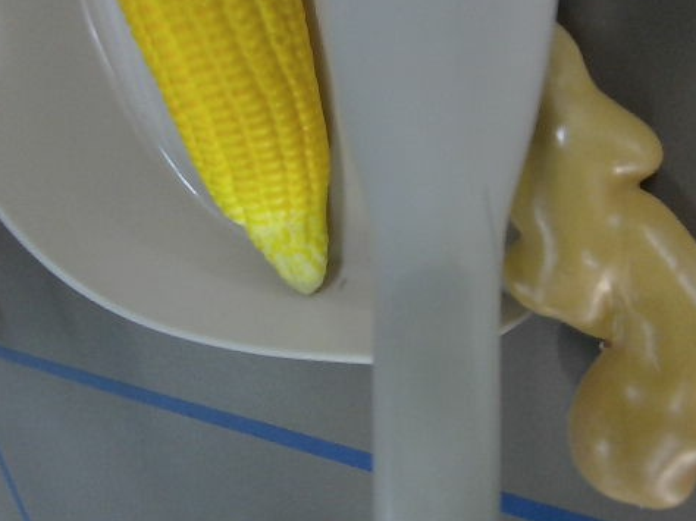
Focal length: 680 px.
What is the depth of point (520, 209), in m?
0.180
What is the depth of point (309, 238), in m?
0.209
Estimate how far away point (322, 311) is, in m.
0.215
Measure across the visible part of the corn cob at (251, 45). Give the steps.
True size: about 4.5 cm
Edges: (158, 84), (305, 23)
Size in the image = sqrt((305 - 158)^2 + (84 - 23)^2) = 159 px
